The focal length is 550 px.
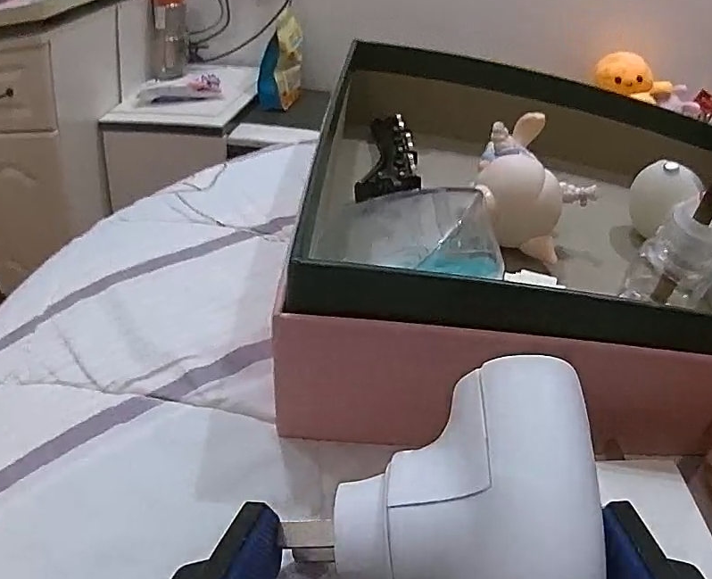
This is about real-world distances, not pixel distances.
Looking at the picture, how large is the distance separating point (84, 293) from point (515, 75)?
264 mm

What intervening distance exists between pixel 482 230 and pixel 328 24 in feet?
4.15

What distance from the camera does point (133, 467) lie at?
0.446ft

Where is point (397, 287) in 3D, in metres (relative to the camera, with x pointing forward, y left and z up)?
(0.124, -0.009, 0.000)

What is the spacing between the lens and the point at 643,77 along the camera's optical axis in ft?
3.45

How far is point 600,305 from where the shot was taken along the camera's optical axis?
0.12m

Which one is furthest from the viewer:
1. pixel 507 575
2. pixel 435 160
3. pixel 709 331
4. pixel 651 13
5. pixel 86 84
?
pixel 651 13

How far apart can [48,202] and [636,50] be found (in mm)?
1395

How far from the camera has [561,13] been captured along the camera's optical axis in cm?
115.4

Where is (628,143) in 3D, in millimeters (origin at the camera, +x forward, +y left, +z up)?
(322, -174, 102)

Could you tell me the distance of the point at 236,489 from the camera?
5.34 inches

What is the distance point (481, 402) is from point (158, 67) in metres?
1.37

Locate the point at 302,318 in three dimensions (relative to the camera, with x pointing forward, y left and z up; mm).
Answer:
(128, 13, -7)

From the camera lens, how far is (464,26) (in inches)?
48.02

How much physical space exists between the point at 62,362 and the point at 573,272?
20.6cm

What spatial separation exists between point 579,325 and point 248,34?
1.38 m

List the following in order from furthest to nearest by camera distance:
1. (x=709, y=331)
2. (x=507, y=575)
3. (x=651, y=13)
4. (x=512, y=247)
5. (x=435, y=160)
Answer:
(x=651, y=13) > (x=435, y=160) > (x=512, y=247) > (x=709, y=331) > (x=507, y=575)

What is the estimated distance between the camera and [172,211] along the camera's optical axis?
0.24 meters

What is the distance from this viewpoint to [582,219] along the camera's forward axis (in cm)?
27.4

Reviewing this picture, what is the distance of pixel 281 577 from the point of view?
117mm

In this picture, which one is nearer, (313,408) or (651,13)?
(313,408)

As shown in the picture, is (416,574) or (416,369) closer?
(416,574)

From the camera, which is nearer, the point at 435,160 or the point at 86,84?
the point at 435,160
